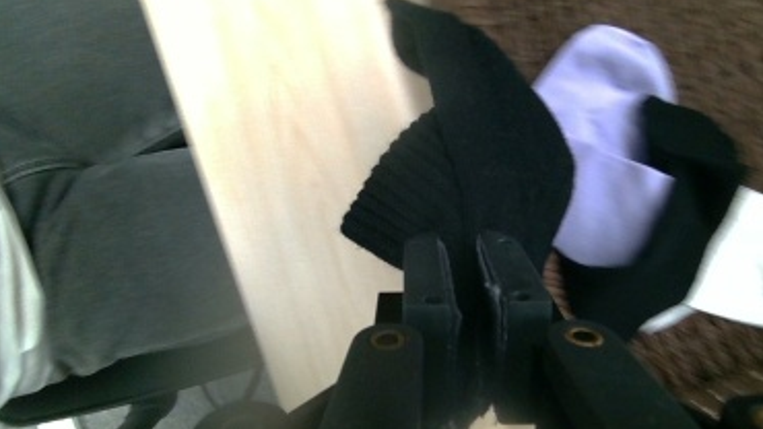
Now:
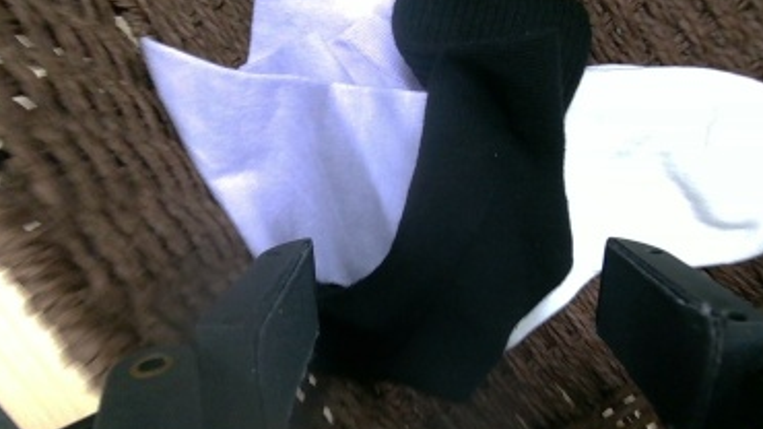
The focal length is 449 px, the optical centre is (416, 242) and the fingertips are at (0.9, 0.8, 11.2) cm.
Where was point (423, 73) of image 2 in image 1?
[659, 161]
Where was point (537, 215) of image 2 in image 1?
[690, 262]
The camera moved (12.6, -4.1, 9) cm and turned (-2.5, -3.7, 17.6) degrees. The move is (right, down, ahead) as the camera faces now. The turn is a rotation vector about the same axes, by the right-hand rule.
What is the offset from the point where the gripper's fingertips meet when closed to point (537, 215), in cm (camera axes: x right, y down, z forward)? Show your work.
Same point in image 1: (690, 262)
Lens distortion: small
Corrected for the turn = (690, 262) rotated by (2.5, 3.7, -17.6) degrees = (722, 151)
Shift in x = 722 - 537 = 185 px
Pixels from centre = 722 - 416 = 306 px
Depth = (focal length * move right - pixels from centre * move ahead) / shift = (449 * 12.6 - 306 * 9) / 185 = (5657.4 - 2754) / 185 = 2903.4 / 185 = 15.7 cm
Right of the camera = (x - centre x) * depth / focal length = (537 - 416) * 15.7 / 449 = 4.2 cm
Down from the camera = (y - centre y) * depth / focal length = (215 - 242) * 15.7 / 449 = -0.9 cm
From the fingertips = (right, down, depth) - fingertips = (4.2, -0.9, 15.7) - (0.9, 0.8, 11.2) = (3.3, -1.7, 4.5) cm
Would closing now pinch that exact spot? no
